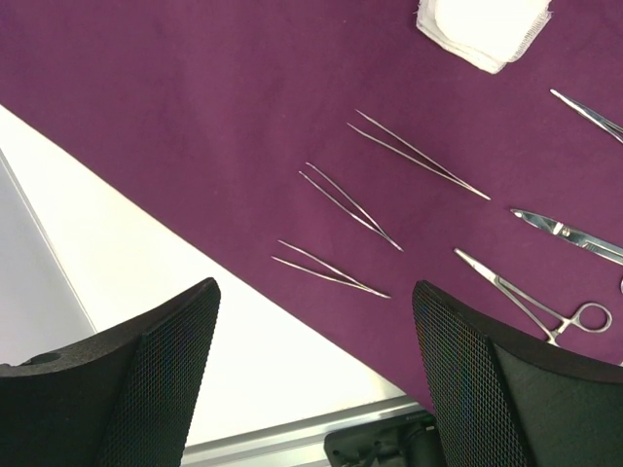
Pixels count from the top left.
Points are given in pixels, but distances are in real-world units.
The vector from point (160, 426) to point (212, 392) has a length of 29 cm.
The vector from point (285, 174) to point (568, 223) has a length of 22 cm.
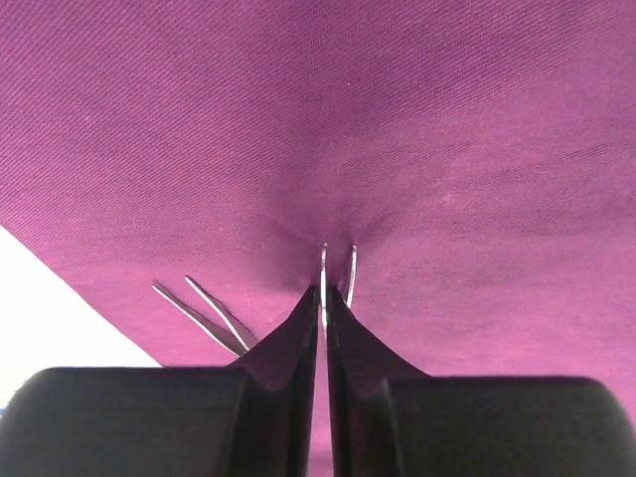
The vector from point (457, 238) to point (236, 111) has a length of 7 cm.
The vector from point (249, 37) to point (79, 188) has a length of 7 cm.
